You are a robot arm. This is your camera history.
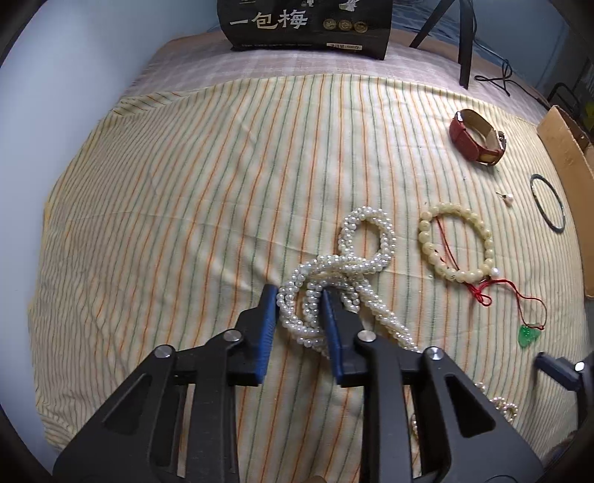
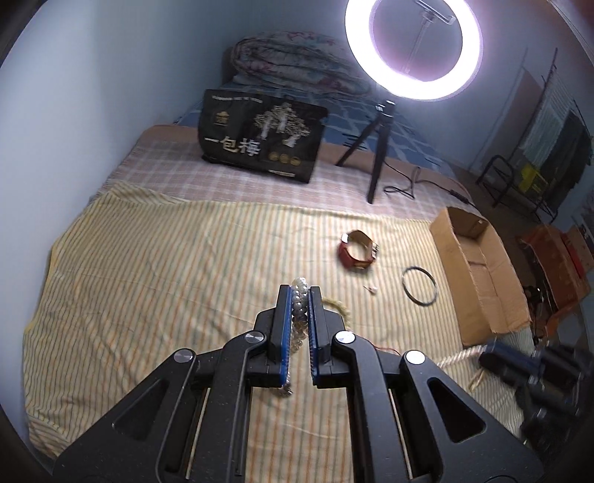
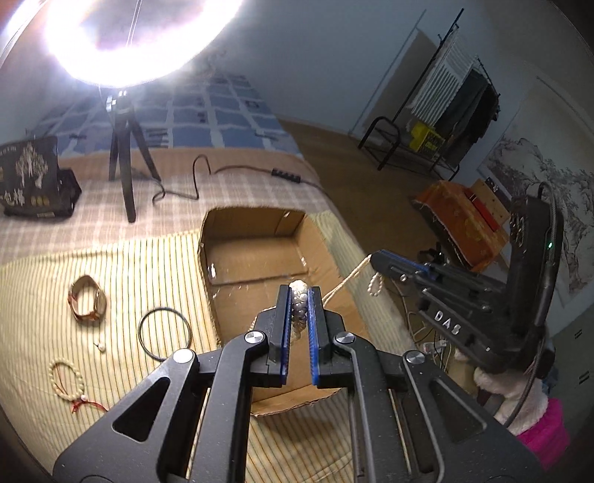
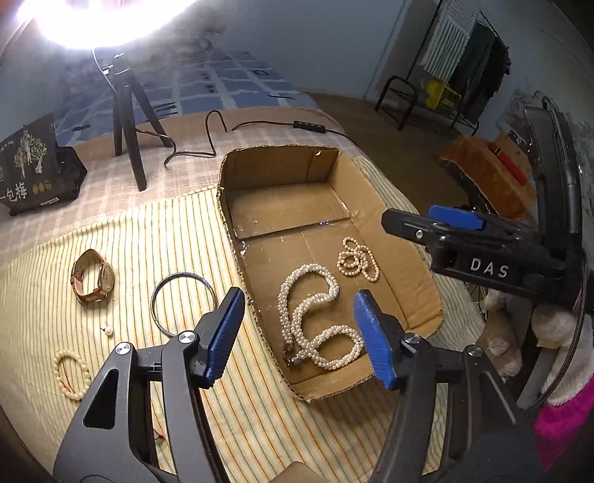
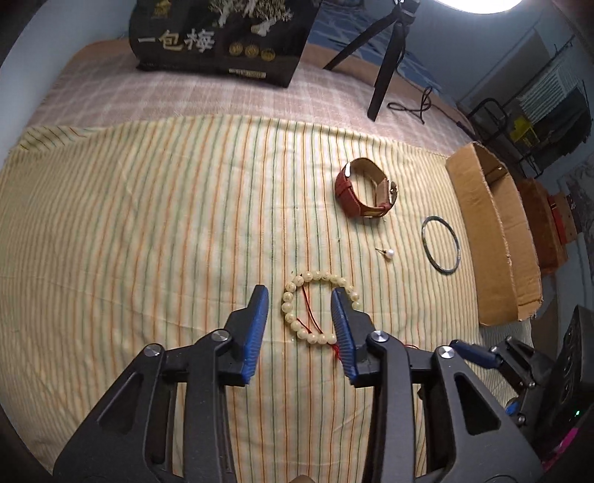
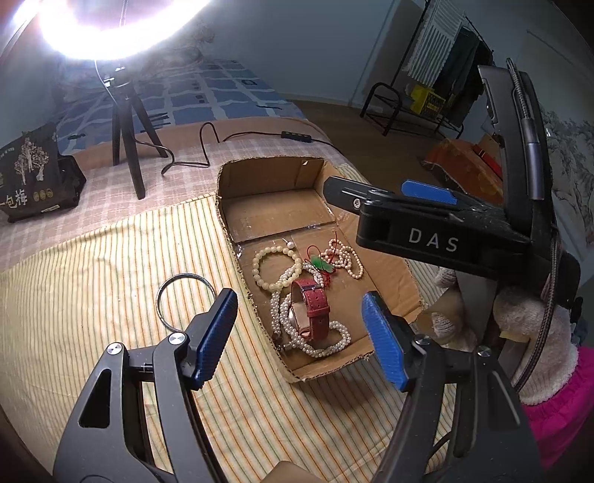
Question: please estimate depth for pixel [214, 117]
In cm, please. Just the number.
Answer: 51.5

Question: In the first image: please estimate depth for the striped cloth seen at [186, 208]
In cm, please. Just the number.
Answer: 14.7

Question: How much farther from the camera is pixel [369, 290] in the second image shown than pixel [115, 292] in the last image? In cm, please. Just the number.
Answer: 10.3

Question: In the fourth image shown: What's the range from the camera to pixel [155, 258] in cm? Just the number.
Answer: 21.8

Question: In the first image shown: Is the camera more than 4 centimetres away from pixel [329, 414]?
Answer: Yes

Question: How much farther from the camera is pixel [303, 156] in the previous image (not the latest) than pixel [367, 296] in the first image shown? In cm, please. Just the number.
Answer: 9.7

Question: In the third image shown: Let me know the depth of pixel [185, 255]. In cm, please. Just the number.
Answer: 30.8

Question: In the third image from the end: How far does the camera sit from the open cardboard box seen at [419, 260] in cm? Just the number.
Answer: 22.0

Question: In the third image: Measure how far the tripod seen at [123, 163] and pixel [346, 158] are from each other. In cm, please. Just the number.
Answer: 159.8

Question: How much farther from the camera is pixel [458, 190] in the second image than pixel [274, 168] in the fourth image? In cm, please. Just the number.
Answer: 30.4

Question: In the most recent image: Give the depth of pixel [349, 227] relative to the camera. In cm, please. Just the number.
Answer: 32.1

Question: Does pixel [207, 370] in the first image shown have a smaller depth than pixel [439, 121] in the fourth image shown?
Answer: Yes

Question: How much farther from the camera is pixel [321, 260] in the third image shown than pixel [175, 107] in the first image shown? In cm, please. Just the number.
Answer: 14.7

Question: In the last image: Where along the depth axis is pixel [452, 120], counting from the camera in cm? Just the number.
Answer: 184.0

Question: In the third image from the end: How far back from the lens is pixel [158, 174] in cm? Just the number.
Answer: 29.7

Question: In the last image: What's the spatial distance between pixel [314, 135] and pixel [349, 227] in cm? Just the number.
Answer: 31.9

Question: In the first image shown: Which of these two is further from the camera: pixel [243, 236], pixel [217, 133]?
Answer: pixel [217, 133]

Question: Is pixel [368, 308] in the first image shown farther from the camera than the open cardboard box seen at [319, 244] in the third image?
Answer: No

